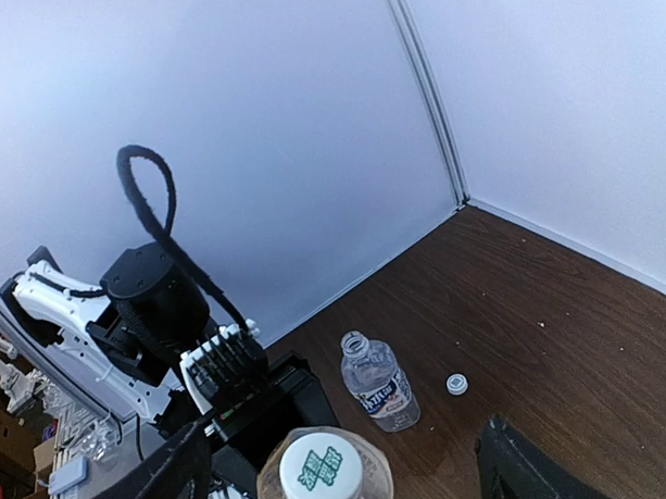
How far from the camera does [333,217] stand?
75.8 cm

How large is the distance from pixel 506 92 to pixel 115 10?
2.250 feet

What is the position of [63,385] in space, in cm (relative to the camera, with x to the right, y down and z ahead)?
(-57.7, 29.0, 60.6)

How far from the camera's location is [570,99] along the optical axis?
45.2 centimetres

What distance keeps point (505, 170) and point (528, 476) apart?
733 millimetres

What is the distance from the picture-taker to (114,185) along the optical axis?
0.551m

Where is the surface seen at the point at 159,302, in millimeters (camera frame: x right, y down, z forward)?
(-111, 34, 217)

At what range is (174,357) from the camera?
0.792 feet

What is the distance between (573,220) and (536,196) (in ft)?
0.302

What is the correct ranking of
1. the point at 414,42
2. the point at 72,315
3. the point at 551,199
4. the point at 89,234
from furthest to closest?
the point at 414,42, the point at 551,199, the point at 89,234, the point at 72,315

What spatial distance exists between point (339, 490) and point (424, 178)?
788 mm

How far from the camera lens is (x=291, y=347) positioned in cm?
71.3

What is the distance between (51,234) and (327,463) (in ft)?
2.145

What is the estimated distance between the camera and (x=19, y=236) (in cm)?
49.4

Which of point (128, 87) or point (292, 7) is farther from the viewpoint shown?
point (292, 7)

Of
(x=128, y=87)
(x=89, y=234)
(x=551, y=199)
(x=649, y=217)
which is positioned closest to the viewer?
(x=649, y=217)

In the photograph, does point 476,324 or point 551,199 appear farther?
point 551,199

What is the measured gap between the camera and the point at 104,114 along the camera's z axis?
0.503 meters

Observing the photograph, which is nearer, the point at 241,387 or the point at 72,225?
the point at 241,387

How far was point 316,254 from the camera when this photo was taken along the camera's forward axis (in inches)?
30.28

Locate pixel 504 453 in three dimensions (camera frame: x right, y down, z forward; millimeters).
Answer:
(42, 50, 74)

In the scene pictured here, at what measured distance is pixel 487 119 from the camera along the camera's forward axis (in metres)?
0.650

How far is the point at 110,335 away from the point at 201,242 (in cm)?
38.3
